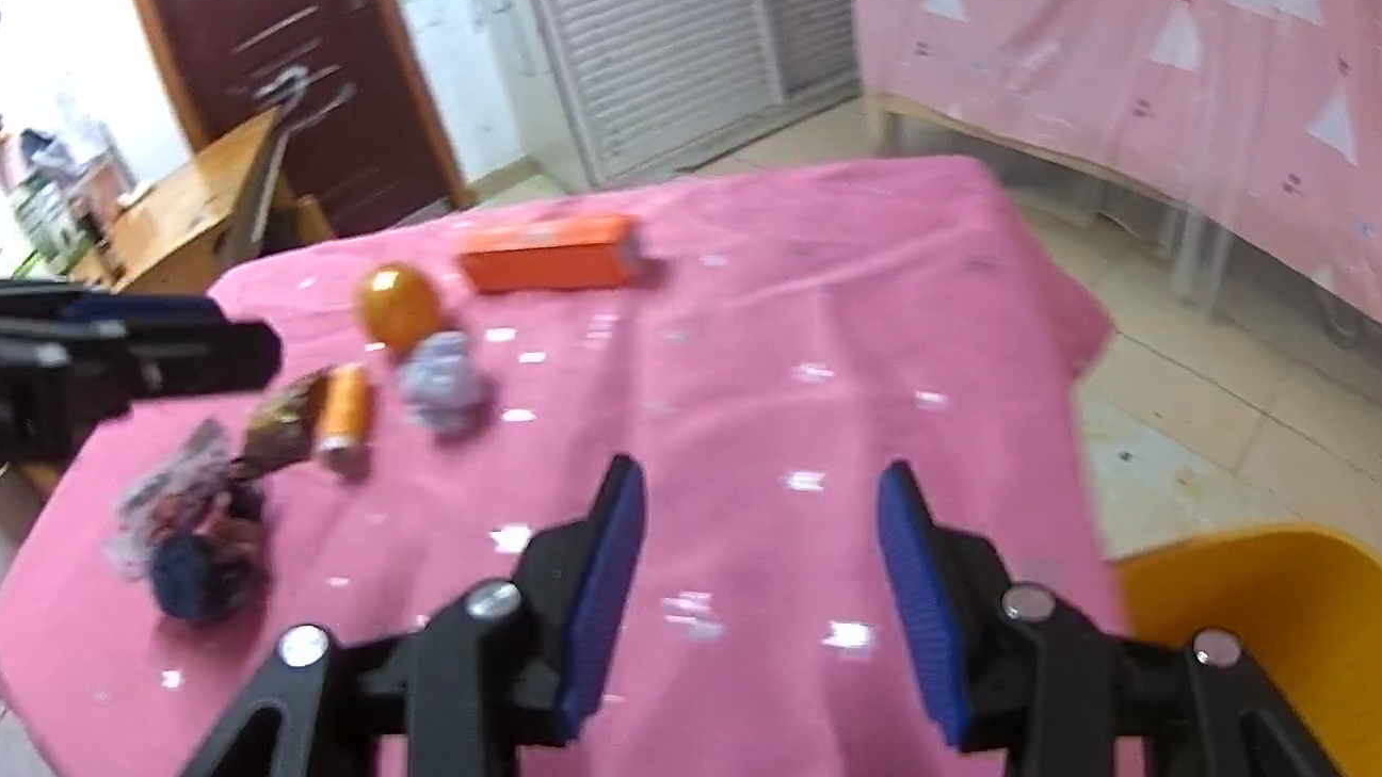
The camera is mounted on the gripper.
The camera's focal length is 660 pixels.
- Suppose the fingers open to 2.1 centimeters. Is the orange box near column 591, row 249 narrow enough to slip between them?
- No.
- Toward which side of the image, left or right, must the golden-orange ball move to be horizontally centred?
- Right.
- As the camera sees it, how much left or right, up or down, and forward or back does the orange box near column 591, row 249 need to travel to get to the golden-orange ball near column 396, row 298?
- 8.5 centimeters left, then 2.1 centimeters down, then 2.1 centimeters back.
